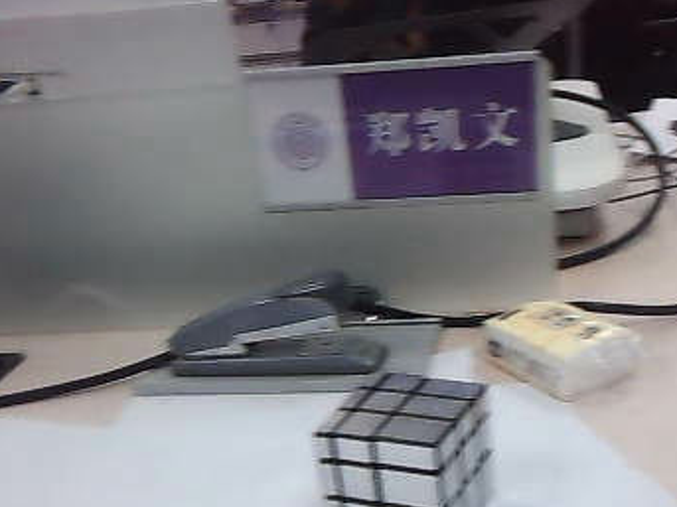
The longest measurement of the tissue pack is around 3.1 inches.
Along the camera's viewing axis, the tissue pack is 19.5 inches out.
A string stretched from the grey stapler @ x=279, y=334 to the tissue pack @ x=563, y=346 would measure 6.9 inches.
The distance between the lens and the grey stapler is 21.7 inches.
